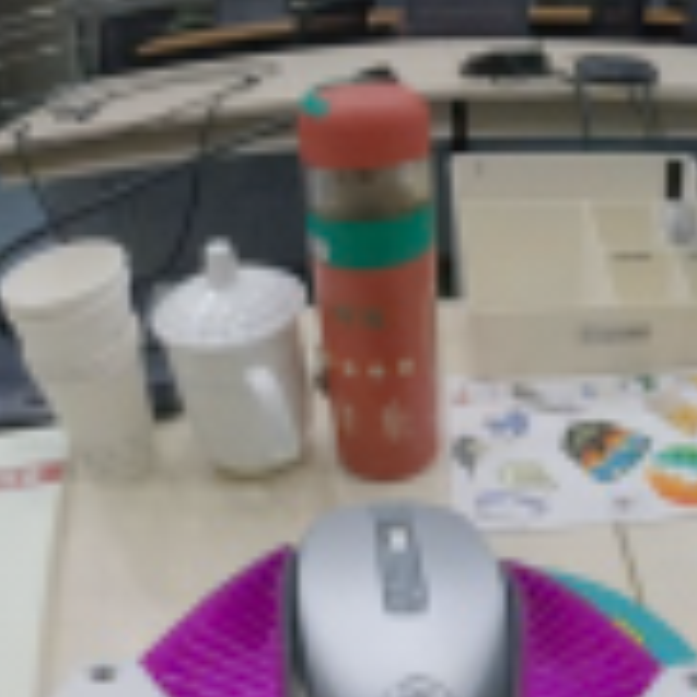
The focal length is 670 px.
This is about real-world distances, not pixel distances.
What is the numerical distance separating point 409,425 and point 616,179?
0.932 feet

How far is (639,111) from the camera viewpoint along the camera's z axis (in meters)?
1.341

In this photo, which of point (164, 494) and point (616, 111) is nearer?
point (164, 494)

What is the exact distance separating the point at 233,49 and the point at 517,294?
10.562ft

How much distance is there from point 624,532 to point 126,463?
0.302 m

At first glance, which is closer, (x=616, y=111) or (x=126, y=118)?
(x=616, y=111)

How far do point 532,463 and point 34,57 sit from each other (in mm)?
5373

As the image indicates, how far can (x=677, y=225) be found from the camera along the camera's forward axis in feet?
1.546

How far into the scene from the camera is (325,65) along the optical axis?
1.873 meters

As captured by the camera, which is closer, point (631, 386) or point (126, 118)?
point (631, 386)

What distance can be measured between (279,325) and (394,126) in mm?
122

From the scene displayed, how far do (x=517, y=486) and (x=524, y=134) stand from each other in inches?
48.97

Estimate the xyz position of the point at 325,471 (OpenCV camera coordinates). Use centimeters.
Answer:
(-1.5, 7.6, 41.3)

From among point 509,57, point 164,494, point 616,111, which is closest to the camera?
point 164,494

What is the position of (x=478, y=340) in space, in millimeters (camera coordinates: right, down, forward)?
(90, -5, 458)

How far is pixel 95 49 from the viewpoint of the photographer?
4170mm

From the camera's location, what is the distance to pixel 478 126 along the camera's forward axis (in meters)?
1.445

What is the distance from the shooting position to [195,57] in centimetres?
326.6

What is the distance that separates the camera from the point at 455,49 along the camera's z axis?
1.924m

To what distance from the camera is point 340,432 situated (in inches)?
15.44

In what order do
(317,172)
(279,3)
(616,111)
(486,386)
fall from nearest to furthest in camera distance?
(317,172)
(486,386)
(616,111)
(279,3)

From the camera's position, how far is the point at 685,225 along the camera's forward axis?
46.8 centimetres

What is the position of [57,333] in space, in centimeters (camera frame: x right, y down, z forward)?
(-16.2, -0.7, 34.7)
